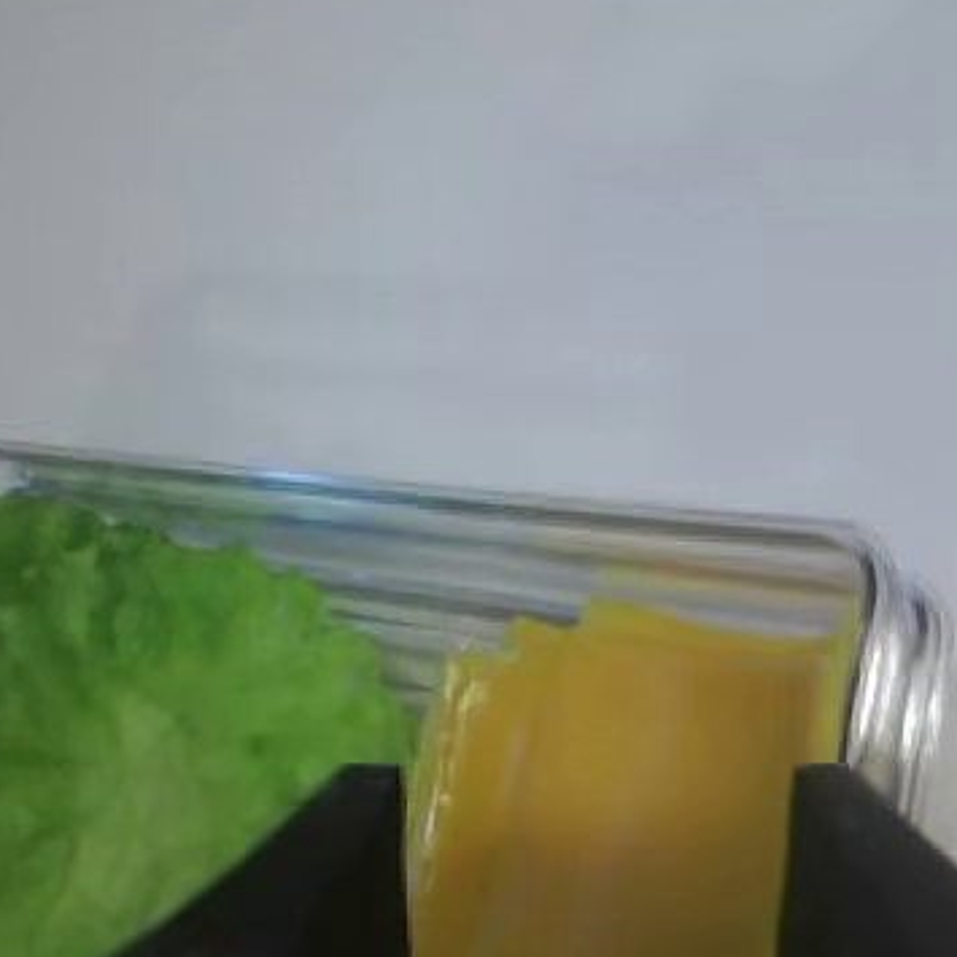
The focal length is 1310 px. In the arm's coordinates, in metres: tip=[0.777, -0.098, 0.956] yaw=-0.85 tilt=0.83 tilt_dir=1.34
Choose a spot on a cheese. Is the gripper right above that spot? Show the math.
Cheese: at (605, 931)
Spot straight below the gripper: (951, 906)
Gap right in the picture ≈ -0.039 m
Gap up in the picture ≈ -0.004 m
Picture right, in the arm's axes = (cos(yaw), sin(yaw)) = (cos(-0.85), sin(-0.85)) = (0.660, -0.751)
Picture up, in the arm's axes = (-sin(yaw), cos(yaw)) = (0.751, 0.660)
Move = gap right × picture right + gap up × picture up = -0.039 × (0.660, -0.751) + (-0.004) × (0.751, 0.660) = (-0.029, 0.027) m
Target = tip + move = (0.777, -0.098) + (-0.029, 0.027) = (0.748, -0.071) m
Length of the move = √((-0.029)² + 0.027²) = 0.040 m
Lined up (within 0.02 m)? 0.040 ≥ 0.02, so no
